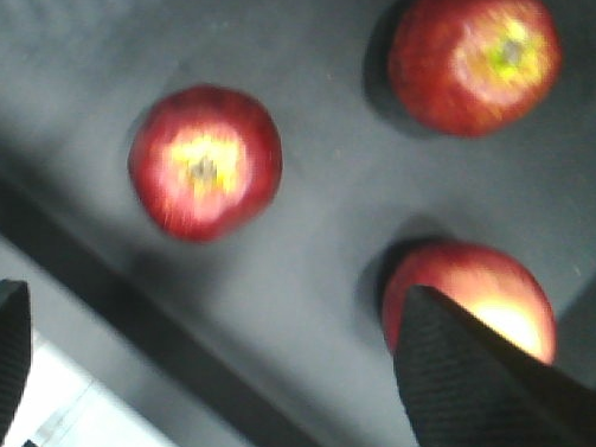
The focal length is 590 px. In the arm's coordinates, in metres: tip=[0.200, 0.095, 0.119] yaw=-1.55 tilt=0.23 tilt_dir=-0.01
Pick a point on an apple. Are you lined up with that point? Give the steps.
Apple: pixel (474, 55)
Spot straight below the gripper: (216, 202)
Error right in the image ~ 0.112 m
Error up in the image ~ 0.068 m
Image right, in the arm's axes = (cos(yaw), sin(yaw)) = (cos(-1.55), sin(-1.55)) = (0.021, -1.000)
Image up, in the arm's axes = (-sin(yaw), cos(yaw)) = (1.000, 0.021)
Move = error right * image right + error up * image up = 0.112 * (0.021, -1.000) + 0.068 * (1.000, 0.021) = (0.070, -0.111) m
Target = tip + move = (0.200, 0.095) + (0.070, -0.111) = (0.270, -0.016) m
Length of the move = sqrt(0.070**2 + (-0.111)**2) = 0.131 m
Lined up (within 0.02 m)? 0.131 >= 0.02, so no
